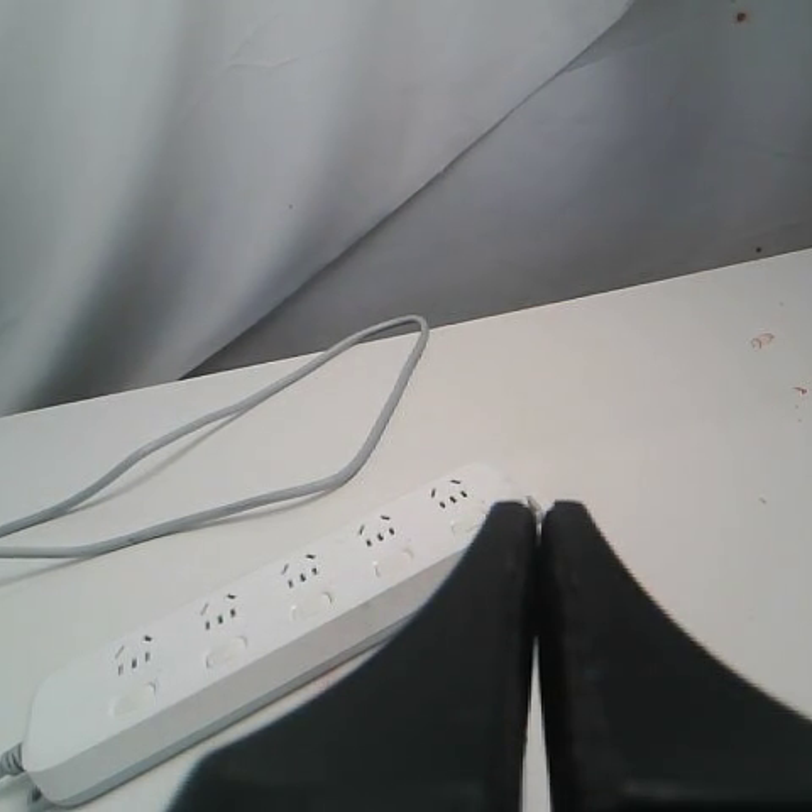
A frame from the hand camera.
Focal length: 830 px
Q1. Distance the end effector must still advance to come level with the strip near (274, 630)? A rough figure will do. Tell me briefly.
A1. Something like 0.23 metres.

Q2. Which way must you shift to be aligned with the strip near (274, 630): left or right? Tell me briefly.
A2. I'm going with left.

